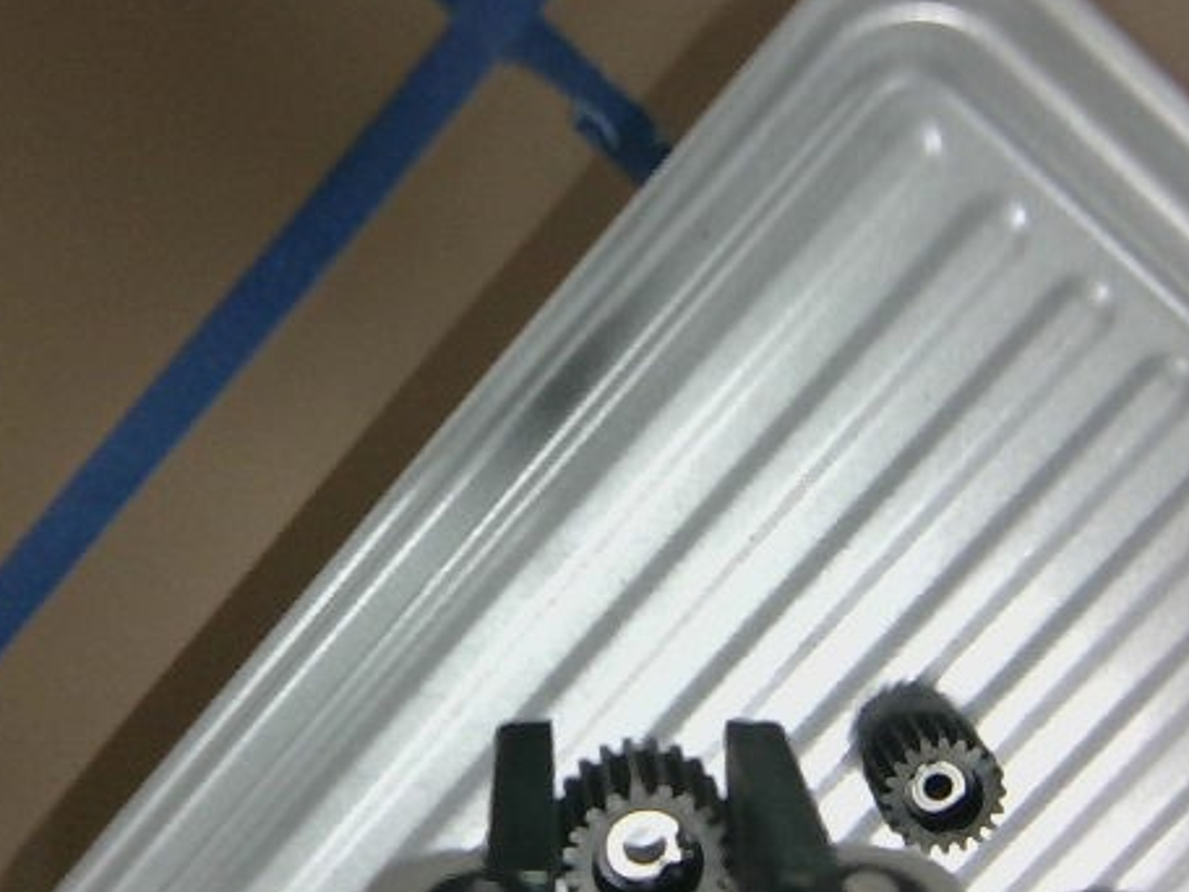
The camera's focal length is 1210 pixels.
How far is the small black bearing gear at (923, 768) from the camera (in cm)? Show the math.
Real span ≈ 2.0 cm
Edge pixels: (874, 793), (979, 741)
Span in the image = √((979 − 874)² + (793 − 741)²) = 117 px
Depth = focal length × real span ÷ span in the image = 1210 × 2.0 ÷ 117 = 20.7 cm
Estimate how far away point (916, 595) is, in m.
0.21
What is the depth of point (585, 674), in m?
0.21
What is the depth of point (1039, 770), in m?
0.22
